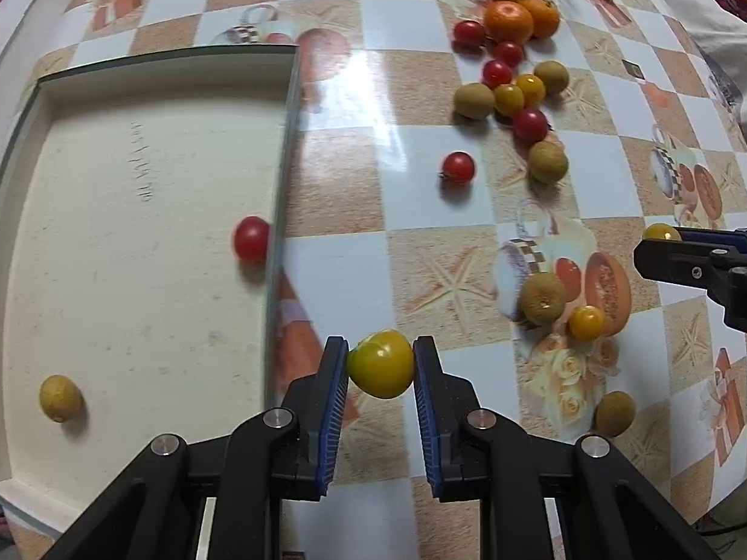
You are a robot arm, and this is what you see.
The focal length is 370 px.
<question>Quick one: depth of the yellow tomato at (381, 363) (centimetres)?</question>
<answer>Maybe 10.9 cm.</answer>
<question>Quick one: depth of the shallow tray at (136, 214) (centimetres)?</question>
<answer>Maybe 18.0 cm.</answer>
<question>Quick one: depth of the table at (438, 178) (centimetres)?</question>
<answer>Maybe 21.0 cm.</answer>
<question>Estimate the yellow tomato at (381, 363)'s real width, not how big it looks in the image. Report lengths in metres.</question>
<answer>Somewhere near 0.022 m.</answer>
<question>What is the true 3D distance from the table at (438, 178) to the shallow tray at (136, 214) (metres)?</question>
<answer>approx 0.177 m</answer>
